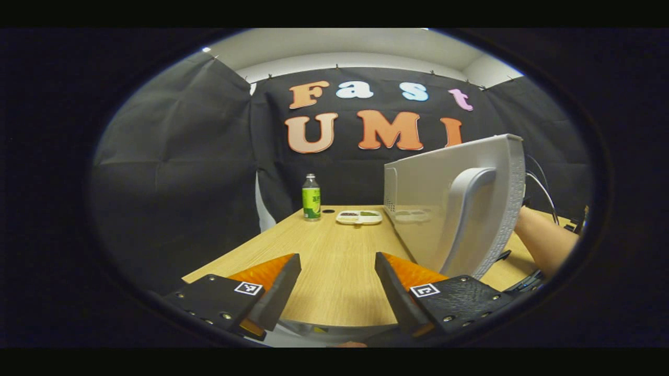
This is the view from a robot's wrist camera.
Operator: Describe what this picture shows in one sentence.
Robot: A wide-angle view over a two-jawed gripper shows a light wooden table with a green-labelled bottle, a white dish and a large pale appliance-like object with a handle, in front of a dark backdrop with colourful letters.
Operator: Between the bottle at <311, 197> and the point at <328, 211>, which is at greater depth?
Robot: That would be the point at <328, 211>.
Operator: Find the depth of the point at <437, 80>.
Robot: Its depth is about 718 millimeters.
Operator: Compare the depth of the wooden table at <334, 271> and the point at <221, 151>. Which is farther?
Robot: Farther: the point at <221, 151>
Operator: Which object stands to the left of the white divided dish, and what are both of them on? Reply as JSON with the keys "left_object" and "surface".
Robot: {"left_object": "bottle", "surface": "table"}
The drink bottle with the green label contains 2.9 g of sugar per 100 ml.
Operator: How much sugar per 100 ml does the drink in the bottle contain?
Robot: 2.9 g per 100 ml
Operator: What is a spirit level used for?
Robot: It is used to check whether a surface is perfectly horizontal or vertical.
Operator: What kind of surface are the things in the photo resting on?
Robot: They are resting on a light wooden table.
